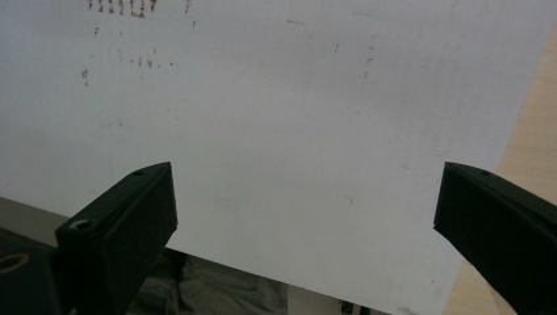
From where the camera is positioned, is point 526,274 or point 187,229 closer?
point 526,274

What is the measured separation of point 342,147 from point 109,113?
0.229 metres

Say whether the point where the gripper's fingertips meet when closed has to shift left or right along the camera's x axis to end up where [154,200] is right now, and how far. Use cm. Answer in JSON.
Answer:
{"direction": "left", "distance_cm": 4.4}

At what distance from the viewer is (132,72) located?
270 mm

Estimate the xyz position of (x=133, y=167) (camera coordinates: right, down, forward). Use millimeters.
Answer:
(-148, 10, 291)

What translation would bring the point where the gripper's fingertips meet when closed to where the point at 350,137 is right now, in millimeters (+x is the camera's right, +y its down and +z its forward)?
(52, -23, 127)

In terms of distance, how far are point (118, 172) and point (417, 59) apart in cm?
29.7

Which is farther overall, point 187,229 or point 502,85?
point 187,229

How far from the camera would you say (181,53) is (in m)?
0.256

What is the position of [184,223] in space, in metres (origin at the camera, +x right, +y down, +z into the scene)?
(-0.095, 0.068, 0.291)

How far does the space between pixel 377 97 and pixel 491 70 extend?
82 mm

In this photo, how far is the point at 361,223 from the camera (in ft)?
0.827

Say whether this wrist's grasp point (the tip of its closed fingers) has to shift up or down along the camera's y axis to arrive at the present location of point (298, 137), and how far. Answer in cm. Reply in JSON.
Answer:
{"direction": "up", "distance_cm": 2.4}

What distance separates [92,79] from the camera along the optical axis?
280 millimetres

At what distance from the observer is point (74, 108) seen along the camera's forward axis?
11.49 inches

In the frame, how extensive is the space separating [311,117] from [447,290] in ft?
0.633

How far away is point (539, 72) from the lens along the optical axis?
0.701 feet

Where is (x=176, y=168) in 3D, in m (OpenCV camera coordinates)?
(-0.099, 0.011, 0.280)

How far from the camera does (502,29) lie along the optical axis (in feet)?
0.667

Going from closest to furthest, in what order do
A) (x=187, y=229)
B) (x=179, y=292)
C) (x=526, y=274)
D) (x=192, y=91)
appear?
(x=526, y=274)
(x=192, y=91)
(x=187, y=229)
(x=179, y=292)

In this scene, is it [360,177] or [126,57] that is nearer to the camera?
[360,177]

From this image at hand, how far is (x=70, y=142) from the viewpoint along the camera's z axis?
302 mm

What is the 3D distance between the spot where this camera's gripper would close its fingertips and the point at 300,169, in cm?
14.2

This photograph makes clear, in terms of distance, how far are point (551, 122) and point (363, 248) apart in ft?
0.582

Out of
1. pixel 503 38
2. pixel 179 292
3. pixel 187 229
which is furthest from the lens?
pixel 179 292

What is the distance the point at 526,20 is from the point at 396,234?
0.606ft

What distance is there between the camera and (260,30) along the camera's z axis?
0.781 feet
